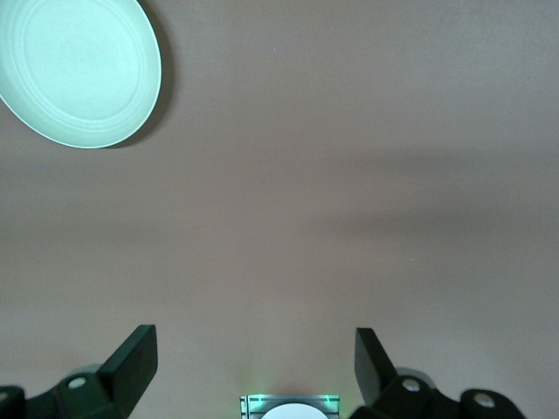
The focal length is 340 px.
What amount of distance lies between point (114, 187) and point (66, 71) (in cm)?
16.7

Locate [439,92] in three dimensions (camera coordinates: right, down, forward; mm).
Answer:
(215, -161, 457)

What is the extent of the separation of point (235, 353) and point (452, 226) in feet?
1.427

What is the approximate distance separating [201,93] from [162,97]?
54 millimetres

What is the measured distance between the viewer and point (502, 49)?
0.438 metres

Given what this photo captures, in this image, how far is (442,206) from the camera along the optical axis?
514 millimetres

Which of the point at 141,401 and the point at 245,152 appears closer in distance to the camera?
the point at 245,152

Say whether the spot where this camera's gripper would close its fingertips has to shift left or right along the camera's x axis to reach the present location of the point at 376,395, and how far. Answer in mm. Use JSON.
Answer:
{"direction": "right", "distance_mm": 43}

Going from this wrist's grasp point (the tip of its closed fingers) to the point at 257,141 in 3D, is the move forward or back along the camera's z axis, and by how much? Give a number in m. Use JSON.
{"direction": "forward", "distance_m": 0.319}

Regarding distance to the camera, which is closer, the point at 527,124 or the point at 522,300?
the point at 527,124

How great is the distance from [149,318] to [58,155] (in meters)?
0.304

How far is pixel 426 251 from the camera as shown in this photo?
1.776 feet

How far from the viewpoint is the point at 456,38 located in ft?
1.425

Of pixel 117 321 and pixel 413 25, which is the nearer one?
pixel 413 25

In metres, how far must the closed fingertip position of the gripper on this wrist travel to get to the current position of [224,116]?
0.368

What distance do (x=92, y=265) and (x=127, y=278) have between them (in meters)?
0.060

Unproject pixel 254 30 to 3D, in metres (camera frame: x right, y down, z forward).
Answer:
(-0.035, -0.232, 0.433)

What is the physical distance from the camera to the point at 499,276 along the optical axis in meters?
0.556

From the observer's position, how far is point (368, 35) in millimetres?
434

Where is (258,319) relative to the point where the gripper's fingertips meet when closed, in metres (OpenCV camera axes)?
(-0.031, 0.131, 0.428)

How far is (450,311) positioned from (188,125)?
20.72 inches

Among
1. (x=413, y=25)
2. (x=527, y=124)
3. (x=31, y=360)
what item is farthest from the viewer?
(x=31, y=360)

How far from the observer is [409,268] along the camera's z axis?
0.552 m

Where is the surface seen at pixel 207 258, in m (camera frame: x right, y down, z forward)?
(-0.121, 0.078, 0.550)

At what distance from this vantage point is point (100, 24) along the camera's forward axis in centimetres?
42.9

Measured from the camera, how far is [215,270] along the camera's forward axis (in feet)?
1.829

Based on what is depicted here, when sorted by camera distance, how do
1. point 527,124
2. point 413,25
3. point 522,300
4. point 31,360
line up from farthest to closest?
point 31,360 → point 522,300 → point 527,124 → point 413,25
